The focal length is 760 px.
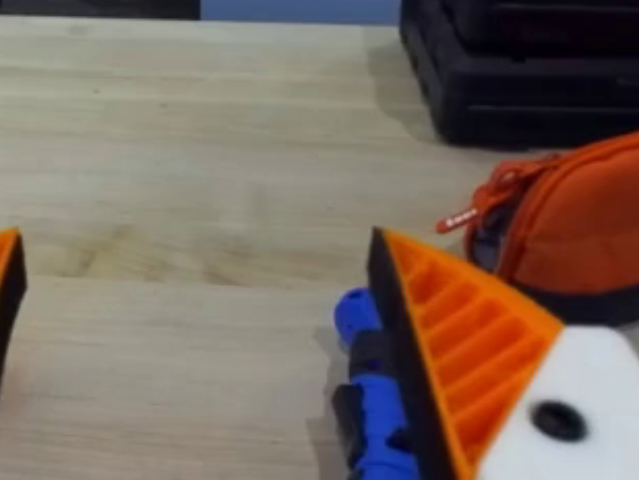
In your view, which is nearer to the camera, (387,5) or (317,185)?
(317,185)

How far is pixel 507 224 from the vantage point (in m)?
0.38

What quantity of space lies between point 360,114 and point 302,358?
0.738 ft

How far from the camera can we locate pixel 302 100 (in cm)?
54.6

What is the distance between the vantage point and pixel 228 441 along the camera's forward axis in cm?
33.1

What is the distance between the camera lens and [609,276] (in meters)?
0.38

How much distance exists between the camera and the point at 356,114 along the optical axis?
0.54 m

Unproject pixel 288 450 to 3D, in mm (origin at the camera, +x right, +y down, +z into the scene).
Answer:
(-14, 91, 332)

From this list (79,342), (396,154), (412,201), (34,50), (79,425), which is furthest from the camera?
(34,50)

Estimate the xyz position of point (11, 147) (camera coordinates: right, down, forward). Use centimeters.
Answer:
(-20.2, -6.0, 47.1)

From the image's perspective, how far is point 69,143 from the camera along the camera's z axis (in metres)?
0.48

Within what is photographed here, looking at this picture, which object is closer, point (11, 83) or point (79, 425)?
point (79, 425)

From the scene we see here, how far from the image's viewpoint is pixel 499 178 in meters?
0.37

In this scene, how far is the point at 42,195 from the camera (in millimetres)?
440

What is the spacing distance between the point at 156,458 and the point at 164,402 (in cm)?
2.9

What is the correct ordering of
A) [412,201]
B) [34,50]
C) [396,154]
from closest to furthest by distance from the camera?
[412,201] → [396,154] → [34,50]

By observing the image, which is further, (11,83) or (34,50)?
(34,50)

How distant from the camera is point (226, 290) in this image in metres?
0.40

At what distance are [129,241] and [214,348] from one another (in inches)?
3.60

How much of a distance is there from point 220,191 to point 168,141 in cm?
6.3

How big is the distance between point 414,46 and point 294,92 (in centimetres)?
9.6

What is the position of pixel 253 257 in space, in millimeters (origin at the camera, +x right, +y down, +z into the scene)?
(-37, 10, 419)
